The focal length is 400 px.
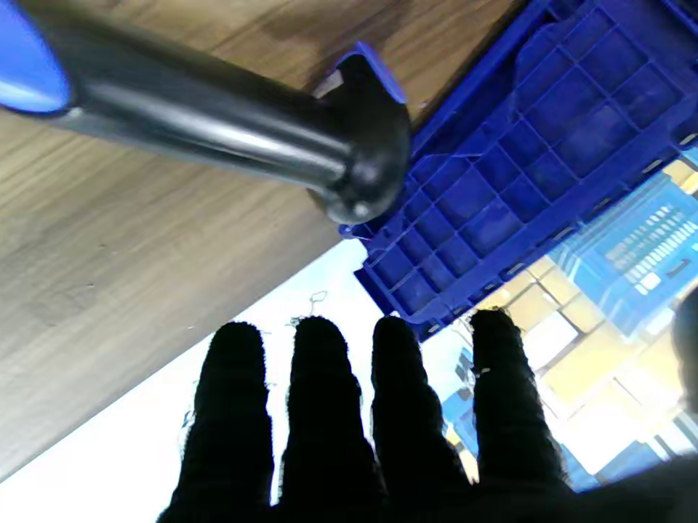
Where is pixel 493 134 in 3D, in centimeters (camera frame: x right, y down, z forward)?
(9.9, -8.7, 26.2)

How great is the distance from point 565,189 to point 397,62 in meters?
0.13

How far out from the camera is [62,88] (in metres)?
0.10

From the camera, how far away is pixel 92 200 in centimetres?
19.7

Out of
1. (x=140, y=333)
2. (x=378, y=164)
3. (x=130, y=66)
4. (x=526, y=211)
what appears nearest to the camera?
(x=130, y=66)

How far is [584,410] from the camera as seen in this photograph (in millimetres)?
422

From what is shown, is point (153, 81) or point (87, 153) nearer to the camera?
point (153, 81)

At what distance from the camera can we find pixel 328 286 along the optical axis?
0.48 meters

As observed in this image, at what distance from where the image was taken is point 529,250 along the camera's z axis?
0.27 meters

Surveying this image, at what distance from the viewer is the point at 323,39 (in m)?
0.19

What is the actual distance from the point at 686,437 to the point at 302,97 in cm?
50.7

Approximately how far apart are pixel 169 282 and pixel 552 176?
0.924 feet

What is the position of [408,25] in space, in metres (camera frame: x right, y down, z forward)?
(0.032, -0.127, 0.209)

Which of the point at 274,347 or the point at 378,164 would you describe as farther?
the point at 274,347

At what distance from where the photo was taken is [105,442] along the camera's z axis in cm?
52.1

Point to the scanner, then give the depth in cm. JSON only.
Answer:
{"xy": [219, 139], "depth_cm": 12.7}

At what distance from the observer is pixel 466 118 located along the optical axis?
0.28 meters

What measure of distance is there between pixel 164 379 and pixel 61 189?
1.317 feet
